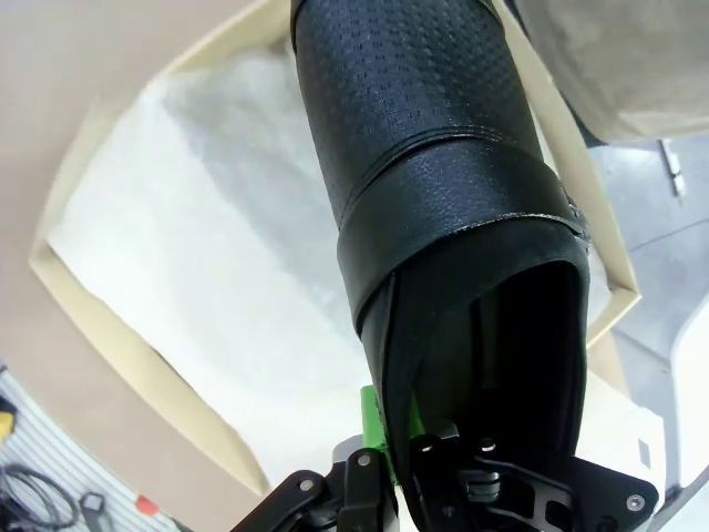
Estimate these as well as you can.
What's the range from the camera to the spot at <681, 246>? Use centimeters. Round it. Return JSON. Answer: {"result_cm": 137}
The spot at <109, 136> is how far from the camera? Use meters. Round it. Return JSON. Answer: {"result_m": 0.21}
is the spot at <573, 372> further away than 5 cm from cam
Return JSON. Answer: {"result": true}
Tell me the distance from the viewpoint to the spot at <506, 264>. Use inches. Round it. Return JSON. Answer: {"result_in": 3}
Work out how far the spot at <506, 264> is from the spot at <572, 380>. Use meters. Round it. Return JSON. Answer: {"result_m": 0.05}
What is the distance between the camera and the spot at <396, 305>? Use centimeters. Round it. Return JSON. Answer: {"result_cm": 9}
